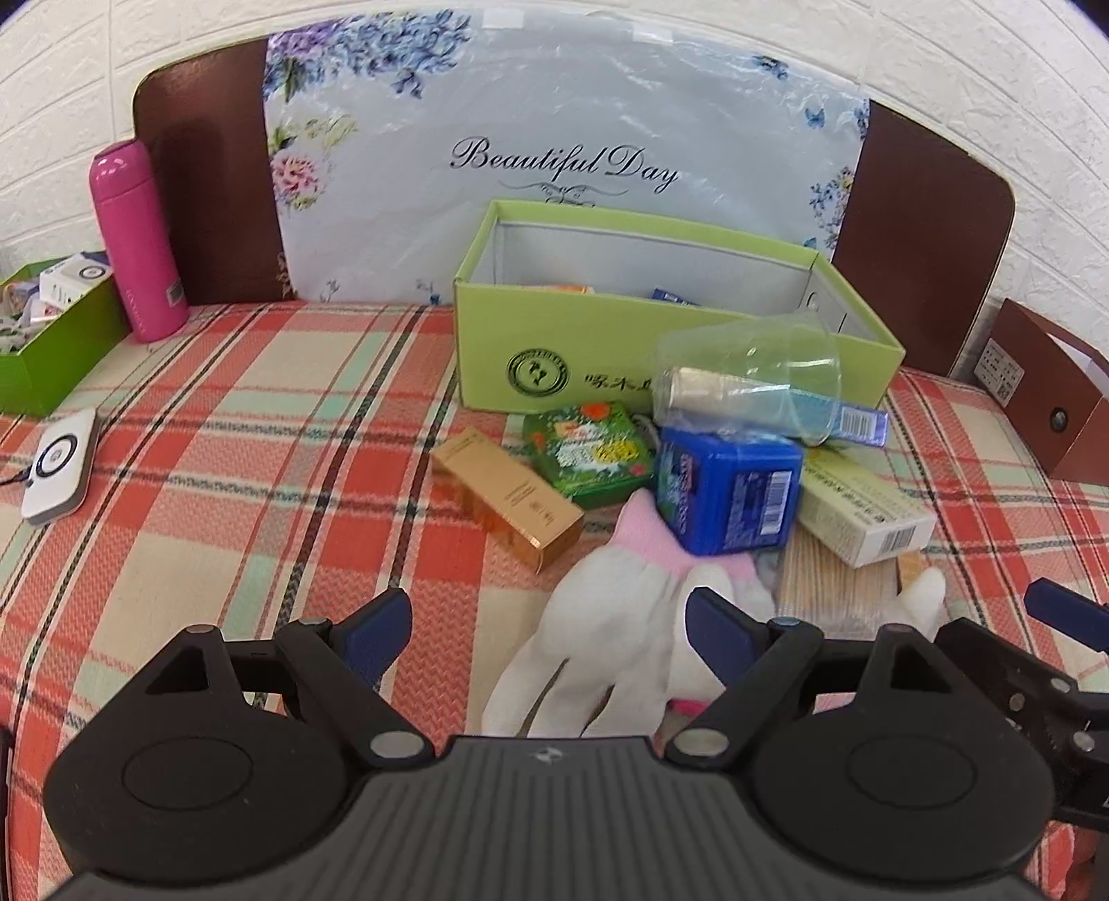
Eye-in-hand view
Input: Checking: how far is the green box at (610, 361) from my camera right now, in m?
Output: 0.284 metres
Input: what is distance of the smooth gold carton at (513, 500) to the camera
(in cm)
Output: 24.5 centimetres
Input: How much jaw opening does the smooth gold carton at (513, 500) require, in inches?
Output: 1.4 inches
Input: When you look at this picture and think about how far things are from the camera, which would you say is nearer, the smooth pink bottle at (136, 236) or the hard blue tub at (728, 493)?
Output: the hard blue tub
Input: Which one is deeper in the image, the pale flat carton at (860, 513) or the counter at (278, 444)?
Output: the counter
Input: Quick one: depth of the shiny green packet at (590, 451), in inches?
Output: 10.9 inches
